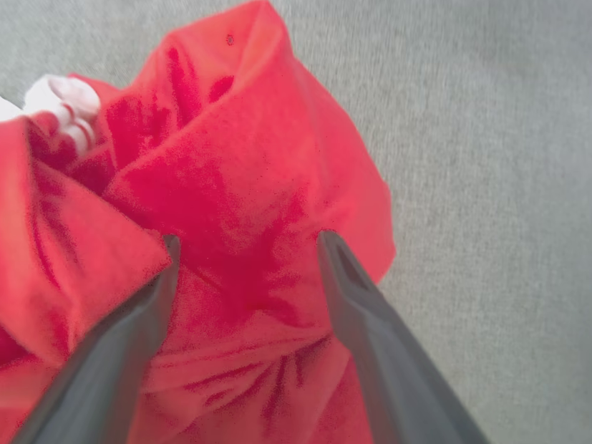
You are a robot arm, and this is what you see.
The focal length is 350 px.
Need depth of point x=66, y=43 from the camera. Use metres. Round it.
Around 0.18m.
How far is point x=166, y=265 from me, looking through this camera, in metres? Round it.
Around 0.09m.
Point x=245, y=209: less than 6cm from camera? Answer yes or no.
No.
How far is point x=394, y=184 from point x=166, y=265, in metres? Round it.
Around 0.12m.
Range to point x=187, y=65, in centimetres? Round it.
Around 12cm.
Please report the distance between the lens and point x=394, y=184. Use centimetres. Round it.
Around 17cm.
